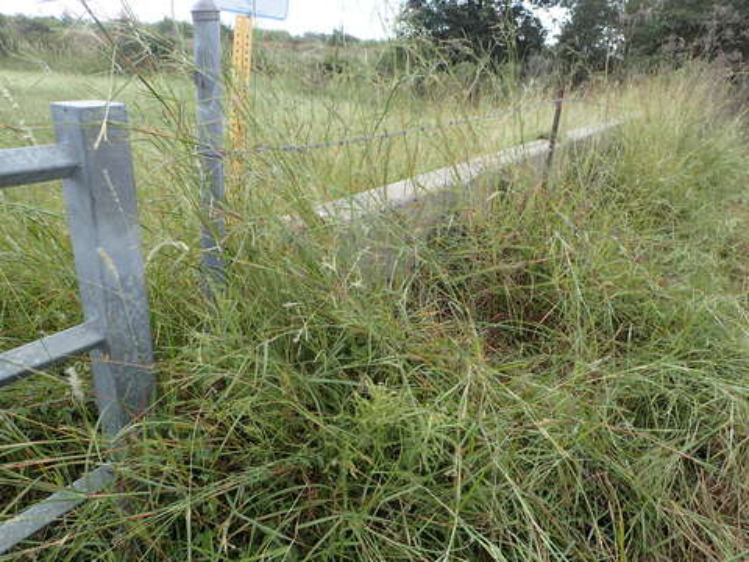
Say which is more distant from the camera: the metal fence post at 108,255 or the yellow marker post at 241,88.
=> The yellow marker post, it's more distant.
width of the yellow marker post at 241,88? (Unit: metres)
=> Probably around 0.05 metres.
Distance, the metal fence post at 108,255 to the yellow marker post at 241,88? (Unit: metres)
=> That's roughly 0.75 metres.
